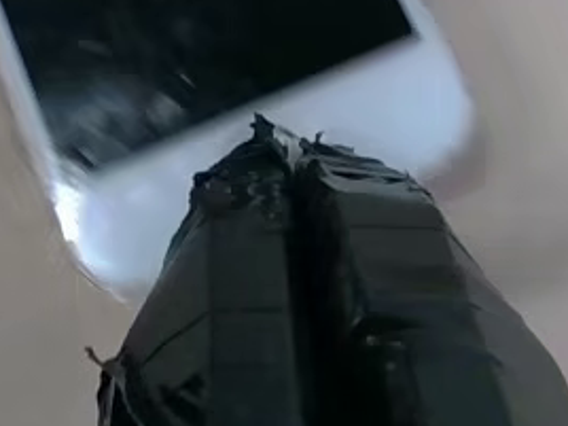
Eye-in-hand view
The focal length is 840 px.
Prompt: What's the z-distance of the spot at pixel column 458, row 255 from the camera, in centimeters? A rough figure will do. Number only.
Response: 7

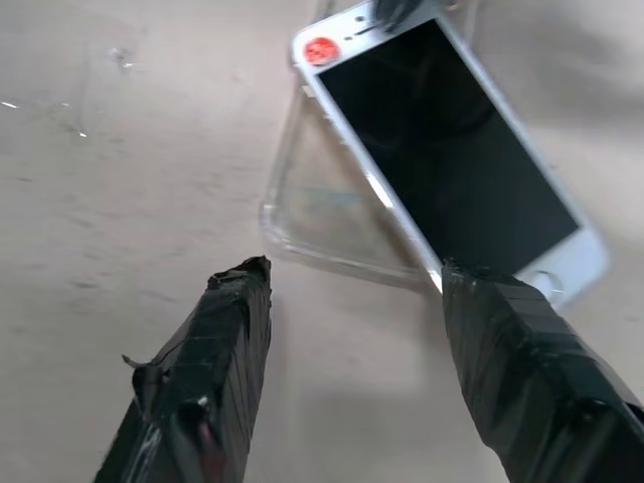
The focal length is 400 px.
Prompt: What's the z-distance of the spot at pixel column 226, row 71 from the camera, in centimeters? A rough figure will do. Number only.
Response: 14

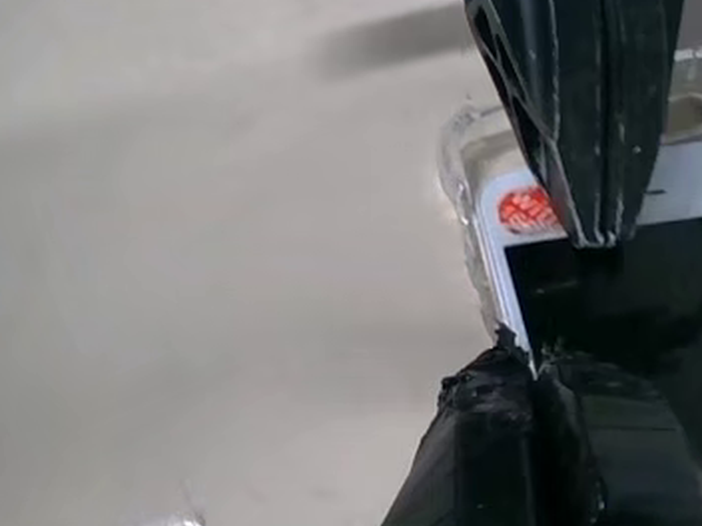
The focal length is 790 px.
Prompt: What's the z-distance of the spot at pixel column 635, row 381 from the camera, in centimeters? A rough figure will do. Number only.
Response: 8

